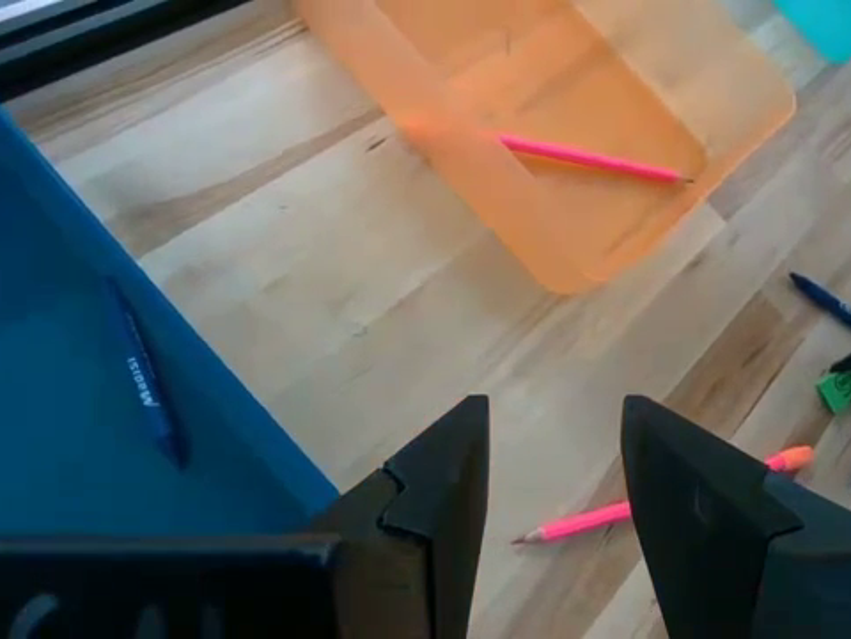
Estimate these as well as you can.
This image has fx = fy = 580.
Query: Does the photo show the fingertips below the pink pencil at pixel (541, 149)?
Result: yes
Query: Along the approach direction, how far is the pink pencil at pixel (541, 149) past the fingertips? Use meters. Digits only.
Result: 0.261
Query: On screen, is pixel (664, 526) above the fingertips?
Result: no
